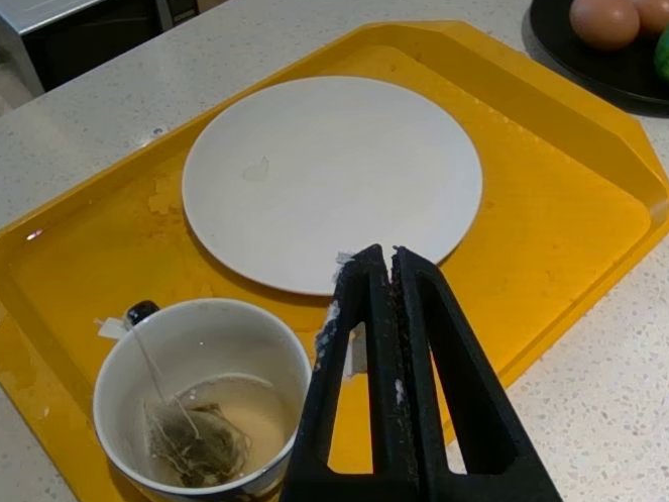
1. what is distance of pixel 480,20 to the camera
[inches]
24.1 in
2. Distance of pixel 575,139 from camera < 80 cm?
yes
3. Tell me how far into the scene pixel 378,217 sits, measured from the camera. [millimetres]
450 mm
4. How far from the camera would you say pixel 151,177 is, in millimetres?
482 mm
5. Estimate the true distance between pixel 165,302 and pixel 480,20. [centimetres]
39.1 cm
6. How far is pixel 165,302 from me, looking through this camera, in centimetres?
41.6 cm
